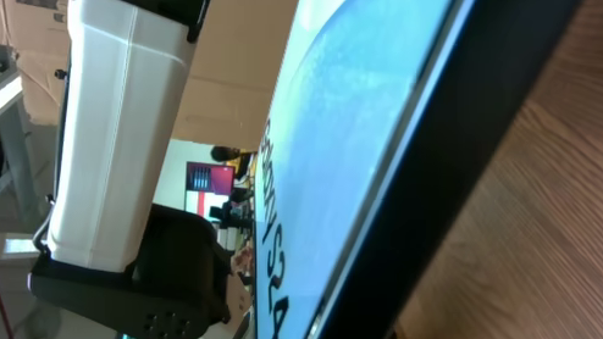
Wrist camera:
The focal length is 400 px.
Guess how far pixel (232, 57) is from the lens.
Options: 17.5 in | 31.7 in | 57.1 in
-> 31.7 in
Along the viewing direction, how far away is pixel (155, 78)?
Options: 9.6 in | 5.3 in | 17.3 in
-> 9.6 in
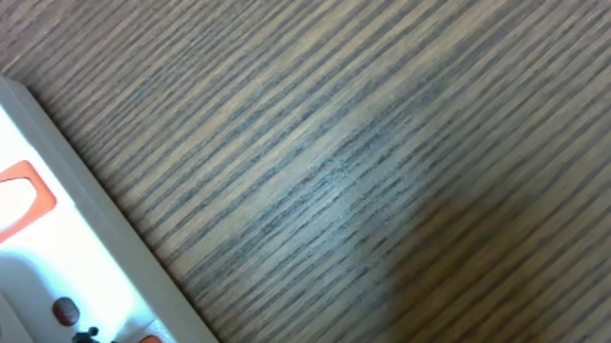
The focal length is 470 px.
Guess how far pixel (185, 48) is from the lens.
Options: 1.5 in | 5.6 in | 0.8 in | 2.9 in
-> 5.6 in
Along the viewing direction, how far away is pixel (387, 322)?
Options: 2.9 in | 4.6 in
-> 4.6 in
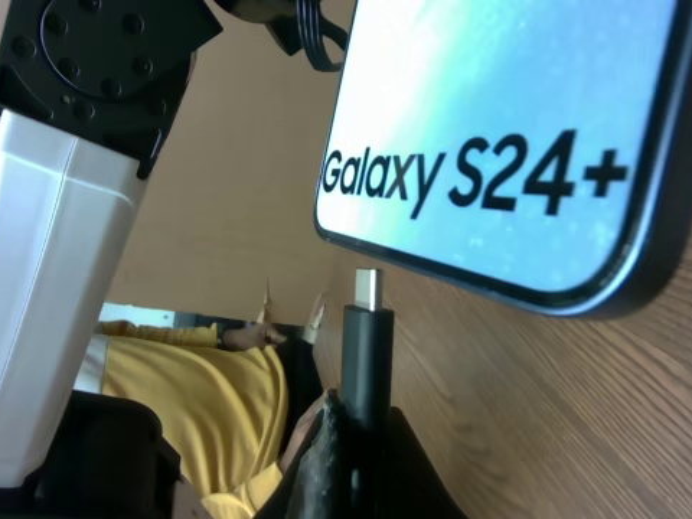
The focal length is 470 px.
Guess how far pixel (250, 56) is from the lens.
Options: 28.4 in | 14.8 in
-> 28.4 in
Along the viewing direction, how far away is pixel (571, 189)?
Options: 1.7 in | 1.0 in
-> 1.7 in
